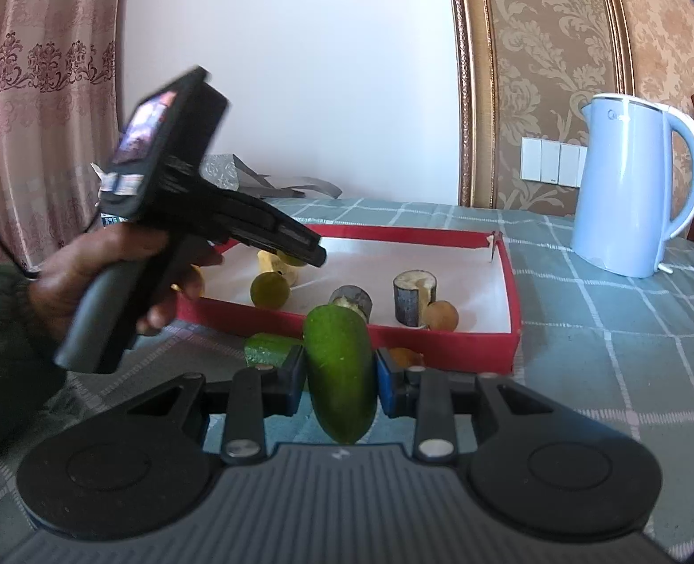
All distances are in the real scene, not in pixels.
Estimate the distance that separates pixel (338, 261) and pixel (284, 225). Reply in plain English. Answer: The actual distance between pixel (338, 261) and pixel (284, 225) is close to 7.1 in.
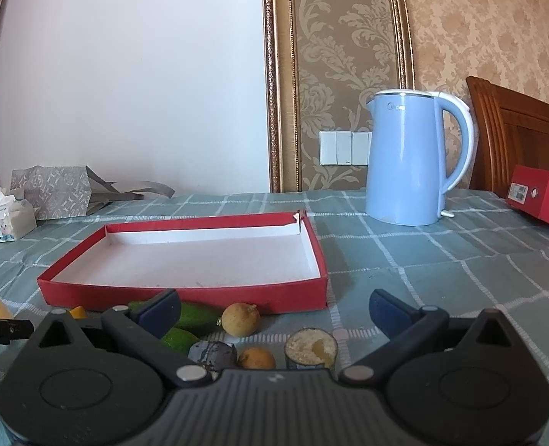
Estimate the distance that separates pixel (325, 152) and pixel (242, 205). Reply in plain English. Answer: The actual distance between pixel (325, 152) and pixel (242, 205) is close to 11.1 in.
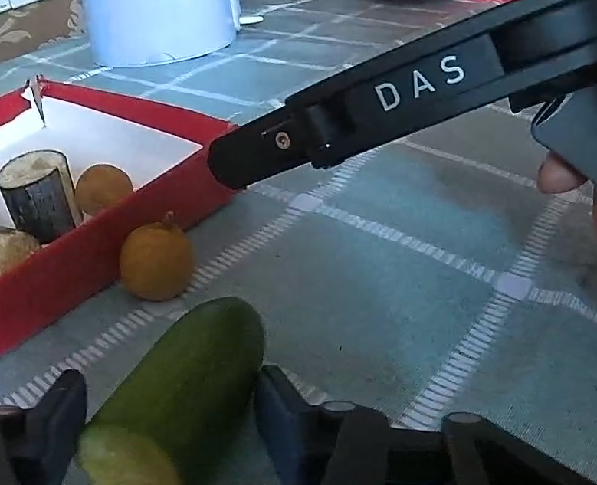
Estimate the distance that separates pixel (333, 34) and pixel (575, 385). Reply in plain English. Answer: The actual distance between pixel (333, 34) and pixel (575, 385) is close to 18.1 in.
